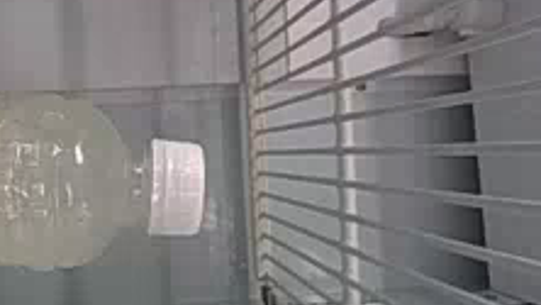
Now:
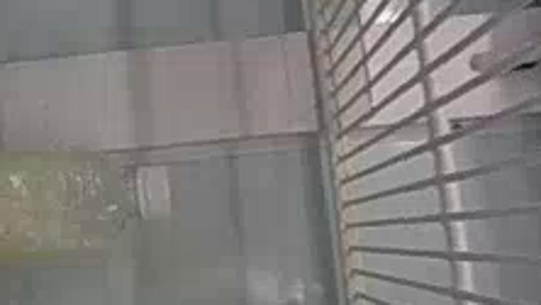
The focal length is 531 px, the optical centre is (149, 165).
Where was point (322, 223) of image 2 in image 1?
[237, 164]
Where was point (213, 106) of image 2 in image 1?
[142, 53]
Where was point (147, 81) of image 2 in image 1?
[78, 24]
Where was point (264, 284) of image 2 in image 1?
hidden
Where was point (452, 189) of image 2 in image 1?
[350, 157]
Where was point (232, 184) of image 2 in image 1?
[157, 128]
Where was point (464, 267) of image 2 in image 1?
[353, 223]
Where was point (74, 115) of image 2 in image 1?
[3, 55]
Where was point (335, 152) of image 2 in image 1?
[253, 104]
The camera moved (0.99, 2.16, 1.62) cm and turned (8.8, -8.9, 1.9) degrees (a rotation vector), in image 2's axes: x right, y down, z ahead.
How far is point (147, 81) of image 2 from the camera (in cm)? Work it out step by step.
Same point in image 1: (78, 24)
Lens distortion: small
Without the rotation = (78, 24) rotated by (-8.8, 8.9, -1.9) degrees = (159, 110)
Disparity in y = 110 − 81 = 29 px
Pixels from centre = 110 − 165 = -55 px
Depth = (focal length × move down − pixels from centre × move ahead) ÷ disparity = (531 × 2.16 − (-55) × 1.62) ÷ 29 = (1146.96 − (-89.1)) ÷ 29 = 1236.06 ÷ 29 = 42.6 cm
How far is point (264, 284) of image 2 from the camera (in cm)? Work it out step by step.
Same point in image 1: hidden, so can't triangulate
Depth ≈ 42.7 cm
